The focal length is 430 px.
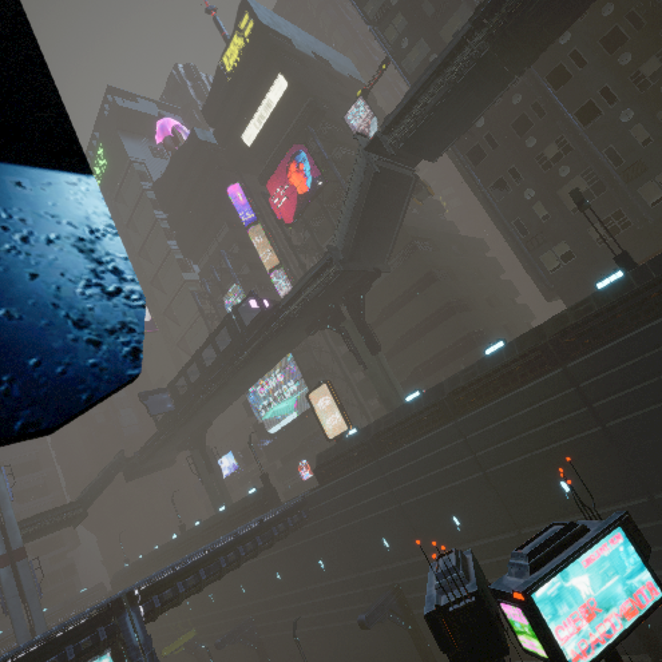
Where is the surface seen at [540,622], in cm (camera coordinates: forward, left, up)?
(684, -351, -488)

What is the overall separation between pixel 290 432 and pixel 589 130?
120 feet

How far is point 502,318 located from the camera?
1504 inches

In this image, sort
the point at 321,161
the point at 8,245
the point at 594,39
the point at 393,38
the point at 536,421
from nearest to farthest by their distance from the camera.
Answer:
1. the point at 8,245
2. the point at 536,421
3. the point at 594,39
4. the point at 393,38
5. the point at 321,161

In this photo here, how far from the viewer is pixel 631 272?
56.8 ft

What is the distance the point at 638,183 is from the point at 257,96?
116ft

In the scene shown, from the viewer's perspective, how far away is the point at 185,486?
76172mm

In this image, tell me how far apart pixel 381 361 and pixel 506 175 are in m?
14.8

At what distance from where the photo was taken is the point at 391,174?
86.2 feet

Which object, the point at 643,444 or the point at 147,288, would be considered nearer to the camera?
the point at 643,444

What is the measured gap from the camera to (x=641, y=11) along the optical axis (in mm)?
24536

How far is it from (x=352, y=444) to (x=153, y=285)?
56837 millimetres

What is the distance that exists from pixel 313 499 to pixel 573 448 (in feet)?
57.4

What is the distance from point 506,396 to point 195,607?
134 ft

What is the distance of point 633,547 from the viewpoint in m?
7.70

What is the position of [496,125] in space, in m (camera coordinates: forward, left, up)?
(29.44, -11.14, 13.72)

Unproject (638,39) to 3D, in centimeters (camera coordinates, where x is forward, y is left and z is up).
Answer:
(2487, -1731, 1631)

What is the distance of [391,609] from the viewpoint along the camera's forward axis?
23.8m

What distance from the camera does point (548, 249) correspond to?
27311mm

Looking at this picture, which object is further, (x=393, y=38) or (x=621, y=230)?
(x=393, y=38)

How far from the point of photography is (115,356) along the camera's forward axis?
108cm

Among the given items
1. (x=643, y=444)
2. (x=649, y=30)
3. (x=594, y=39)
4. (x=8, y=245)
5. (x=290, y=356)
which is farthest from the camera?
(x=290, y=356)

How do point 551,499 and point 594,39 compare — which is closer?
point 551,499
